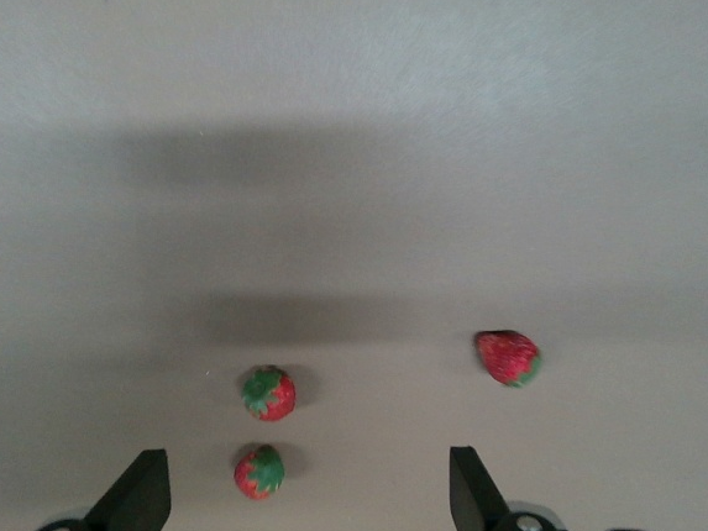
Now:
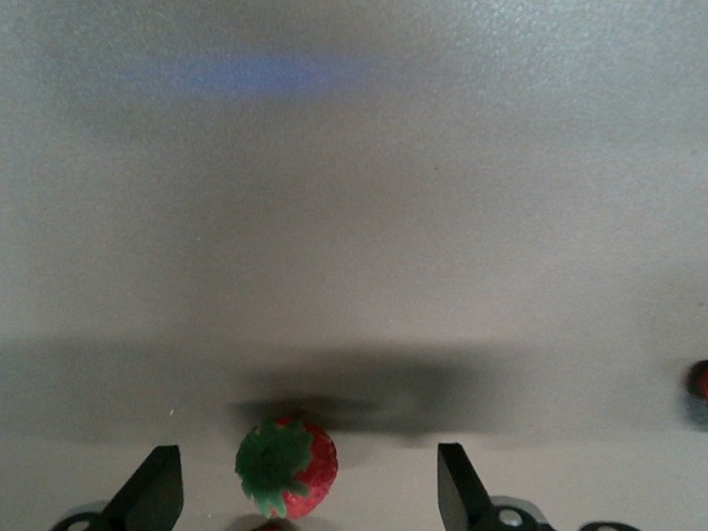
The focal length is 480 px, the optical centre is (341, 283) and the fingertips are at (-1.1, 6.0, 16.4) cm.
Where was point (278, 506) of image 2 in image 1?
[264, 409]
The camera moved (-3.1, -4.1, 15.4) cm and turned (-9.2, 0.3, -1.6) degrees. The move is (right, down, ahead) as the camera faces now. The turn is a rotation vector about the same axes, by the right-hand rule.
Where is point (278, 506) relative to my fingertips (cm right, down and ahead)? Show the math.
Match in image 1: (264, 409)
Lens distortion: small
Corrected for the turn = (264, 409) rotated by (9.2, -0.3, 1.6) degrees = (261, 327)
Disparity in y = 327 − 506 = -179 px
Pixels from centre = 327 − 283 = 44 px
Depth = (focal length × move down − pixels from centre × move ahead) ÷ disparity = (480 × (-4.1) − 44 × 15.4) ÷ (-179) = (-1968 − 677.6) ÷ (-179) = -2645.6 ÷ (-179) = 14.8 cm
Right of the camera = (x − centre x) × depth ÷ focal length = (278 − 341) × 14.8 ÷ 480 = -1.9 cm
Down from the camera = (y − centre y) × depth ÷ focal length = (506 − 283) × 14.8 ÷ 480 = 6.9 cm
From the fingertips = (right, down, depth) − fingertips = (-1.9, 6.9, 14.8) − (-1.1, 6.0, 16.4) = (-0.8, 0.9, -1.6) cm
Between the fingers? yes
